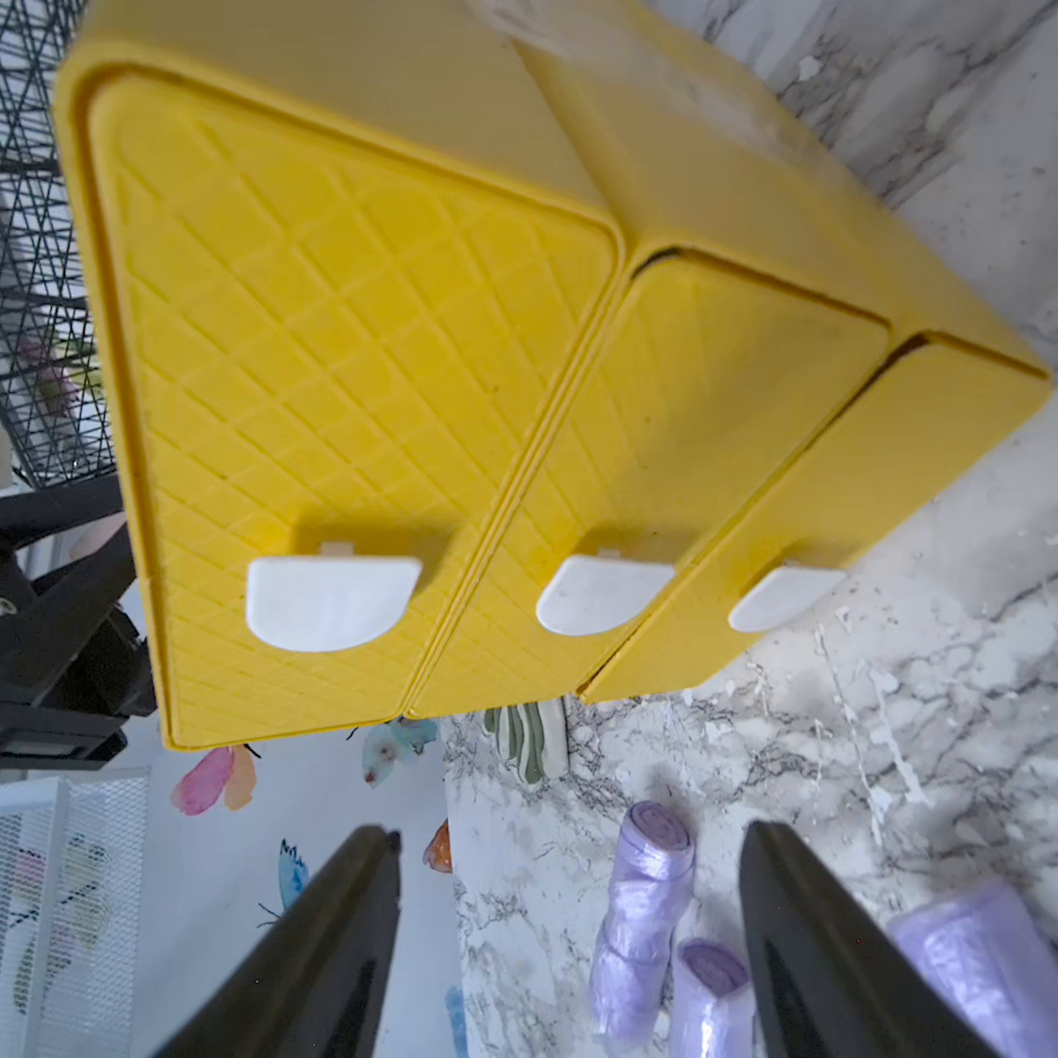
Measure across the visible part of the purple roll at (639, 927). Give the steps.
Real size ≈ 3.3 cm
Edges: (604, 921), (670, 934)
Size in pixels = √((670 − 604)² + (934 − 921)²) = 67 px
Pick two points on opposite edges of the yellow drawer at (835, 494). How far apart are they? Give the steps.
Real size ≈ 18.0 cm
Edges: (592, 700), (998, 358)
Size in pixels = √((998 − 592)² + (700 − 358)²) = 531 px
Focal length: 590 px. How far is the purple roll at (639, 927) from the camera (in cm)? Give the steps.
Depth = focal length × real size / size in pixels = 590 × 3.3 / 67 = 29.1 cm
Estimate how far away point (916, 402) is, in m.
0.152
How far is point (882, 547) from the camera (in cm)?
21.7
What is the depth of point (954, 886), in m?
0.193
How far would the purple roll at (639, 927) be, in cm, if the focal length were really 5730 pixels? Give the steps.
Depth = focal length × real size / size in pixels = 5730 × 3.3 / 67 = 282.2 cm
